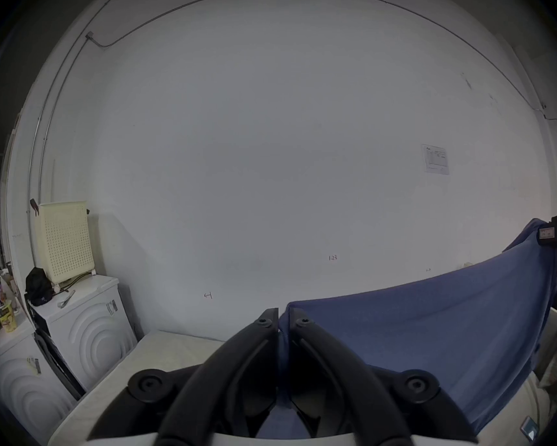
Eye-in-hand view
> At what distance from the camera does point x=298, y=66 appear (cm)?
75.2
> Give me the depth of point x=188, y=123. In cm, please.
81.4
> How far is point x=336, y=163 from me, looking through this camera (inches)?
31.2
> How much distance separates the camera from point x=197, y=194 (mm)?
843
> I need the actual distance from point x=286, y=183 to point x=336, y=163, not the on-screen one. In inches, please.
9.8
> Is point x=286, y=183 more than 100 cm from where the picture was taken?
No.
